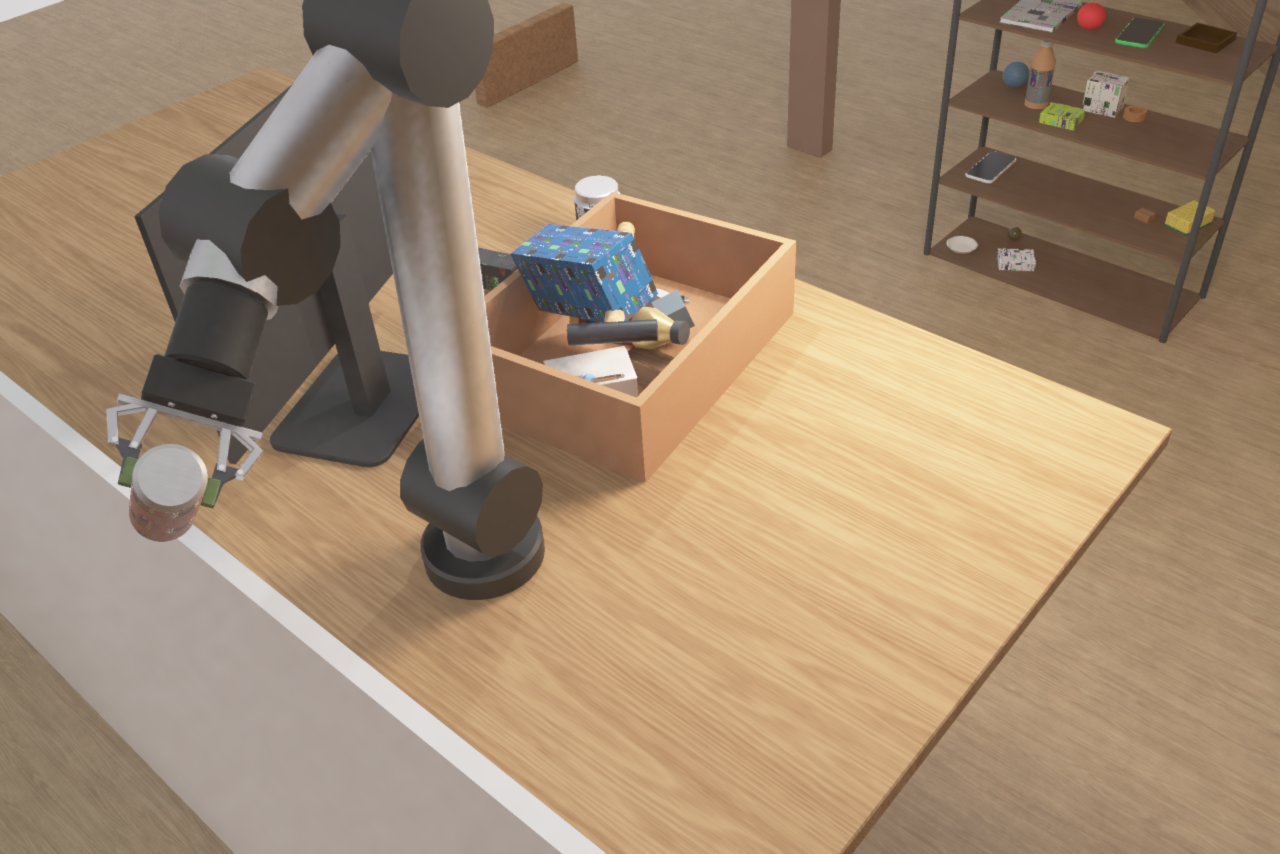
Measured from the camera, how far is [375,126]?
96.4 cm

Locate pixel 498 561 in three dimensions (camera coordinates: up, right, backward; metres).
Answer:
(-0.148, -0.155, -1.281)

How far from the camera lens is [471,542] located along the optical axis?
1.223 meters

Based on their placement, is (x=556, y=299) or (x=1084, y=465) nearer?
(x=1084, y=465)

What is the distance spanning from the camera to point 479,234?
187.6cm

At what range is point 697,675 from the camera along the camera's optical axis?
1.193 m

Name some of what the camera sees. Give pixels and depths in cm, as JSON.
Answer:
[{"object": "can", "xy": [166, 492], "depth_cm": 87.5}]

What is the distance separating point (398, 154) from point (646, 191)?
108.13 inches

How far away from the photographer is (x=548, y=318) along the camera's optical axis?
1653mm

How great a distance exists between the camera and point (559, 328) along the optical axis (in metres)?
1.662

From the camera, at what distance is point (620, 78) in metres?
4.317

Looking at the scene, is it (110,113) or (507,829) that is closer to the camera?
(507,829)

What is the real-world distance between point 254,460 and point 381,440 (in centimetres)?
52.0

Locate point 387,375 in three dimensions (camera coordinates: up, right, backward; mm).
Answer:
(70, -344, -1589)

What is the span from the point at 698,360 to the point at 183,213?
2.118ft

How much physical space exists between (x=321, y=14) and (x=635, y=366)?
0.701 m

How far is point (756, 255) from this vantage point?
5.322ft
